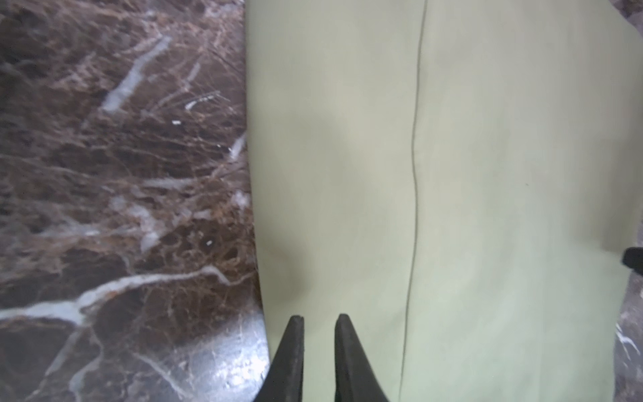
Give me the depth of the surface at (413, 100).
The surface at (413, 100) sits about 13.6 centimetres away.
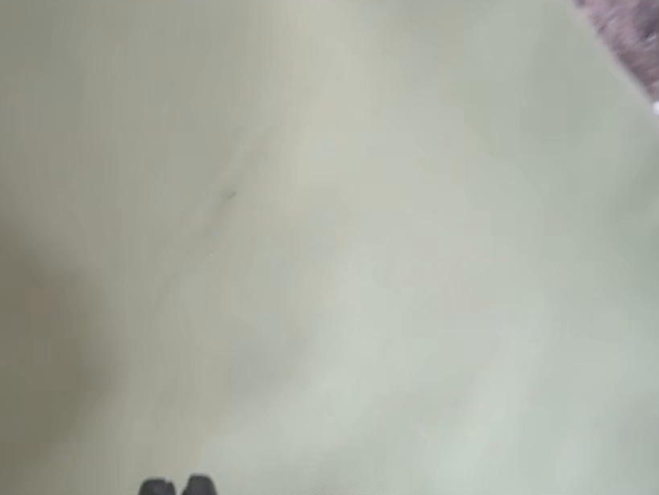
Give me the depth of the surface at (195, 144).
The surface at (195, 144) sits about 12.4 centimetres away.
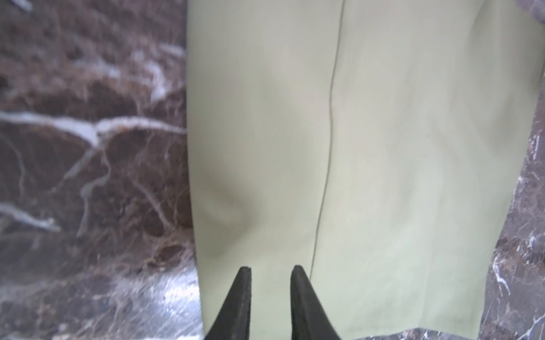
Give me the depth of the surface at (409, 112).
The surface at (409, 112) sits about 15.1 centimetres away.
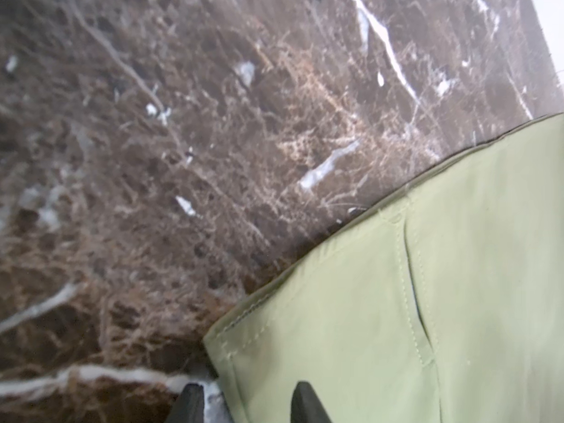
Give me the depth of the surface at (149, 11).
The surface at (149, 11) sits about 8.9 centimetres away.
